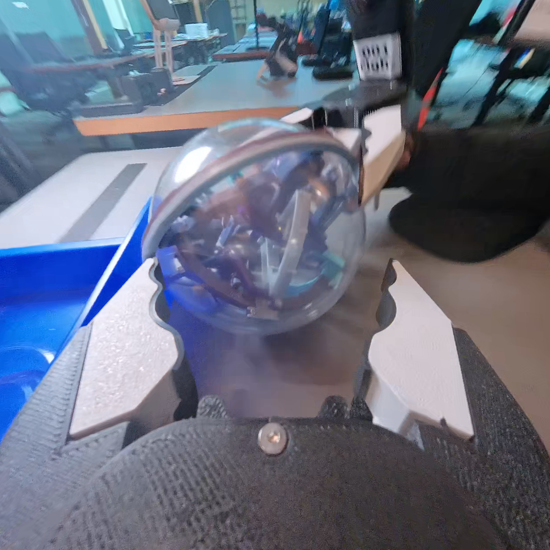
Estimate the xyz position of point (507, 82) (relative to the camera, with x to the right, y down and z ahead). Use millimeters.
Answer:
(2681, -2231, 2767)

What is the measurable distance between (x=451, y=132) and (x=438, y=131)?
0.045 feet

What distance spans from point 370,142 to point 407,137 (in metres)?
0.11

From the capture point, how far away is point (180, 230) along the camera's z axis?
4.79 inches

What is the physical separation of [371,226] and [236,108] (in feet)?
1.49

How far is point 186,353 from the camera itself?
0.21 metres

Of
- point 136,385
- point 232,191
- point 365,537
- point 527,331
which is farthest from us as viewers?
point 527,331

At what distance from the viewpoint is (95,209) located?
396mm

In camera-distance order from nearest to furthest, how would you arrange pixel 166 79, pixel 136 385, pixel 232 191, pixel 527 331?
pixel 136 385
pixel 232 191
pixel 527 331
pixel 166 79

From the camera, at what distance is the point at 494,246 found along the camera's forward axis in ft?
0.87

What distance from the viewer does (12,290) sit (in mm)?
266

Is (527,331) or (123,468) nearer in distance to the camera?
(123,468)

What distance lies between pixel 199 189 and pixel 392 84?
8.11 inches

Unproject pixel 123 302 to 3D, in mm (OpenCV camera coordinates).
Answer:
(-58, 10, 92)

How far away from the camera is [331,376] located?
18.9 centimetres

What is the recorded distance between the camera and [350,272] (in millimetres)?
159

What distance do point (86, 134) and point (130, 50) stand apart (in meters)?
3.40

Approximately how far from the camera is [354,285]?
25.3 cm

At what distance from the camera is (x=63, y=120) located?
10.231 ft

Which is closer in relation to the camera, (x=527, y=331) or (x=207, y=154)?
(x=207, y=154)

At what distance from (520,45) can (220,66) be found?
48.36 inches

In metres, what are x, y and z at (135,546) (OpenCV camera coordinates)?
(-0.022, 0.042, 0.037)

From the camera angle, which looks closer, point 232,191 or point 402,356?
point 402,356
